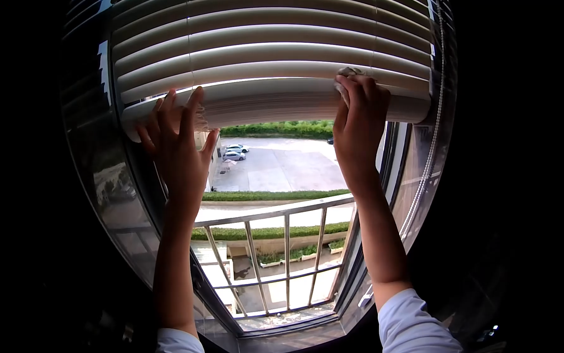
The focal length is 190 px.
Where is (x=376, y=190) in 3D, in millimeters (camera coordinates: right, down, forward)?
(146, 21, 274)

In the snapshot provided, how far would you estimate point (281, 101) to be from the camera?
281 millimetres

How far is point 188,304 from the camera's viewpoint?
287mm

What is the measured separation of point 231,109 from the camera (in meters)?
0.28

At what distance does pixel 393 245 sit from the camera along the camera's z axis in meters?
0.29

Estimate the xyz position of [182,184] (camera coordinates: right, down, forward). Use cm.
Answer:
(-14.4, 1.1, 25.5)

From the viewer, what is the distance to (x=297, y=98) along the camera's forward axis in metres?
0.28

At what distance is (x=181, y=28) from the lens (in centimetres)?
19.0

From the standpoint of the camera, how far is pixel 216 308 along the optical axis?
2.035 feet

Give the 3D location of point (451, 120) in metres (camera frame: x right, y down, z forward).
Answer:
(0.340, -0.113, 0.263)

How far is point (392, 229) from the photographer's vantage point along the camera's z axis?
29.4 cm

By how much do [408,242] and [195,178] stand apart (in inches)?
21.29

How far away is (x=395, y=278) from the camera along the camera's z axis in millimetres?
303
